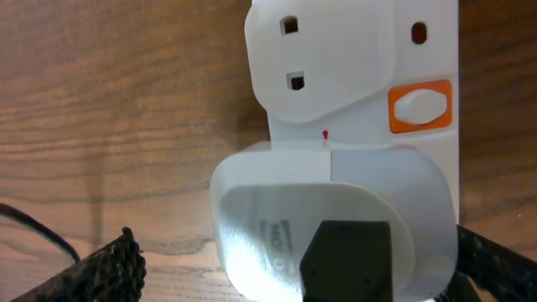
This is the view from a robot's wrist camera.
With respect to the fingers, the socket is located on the right.
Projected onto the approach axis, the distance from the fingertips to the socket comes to 18 mm.
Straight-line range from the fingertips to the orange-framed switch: 71 mm.
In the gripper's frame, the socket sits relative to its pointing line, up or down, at 64 mm up.
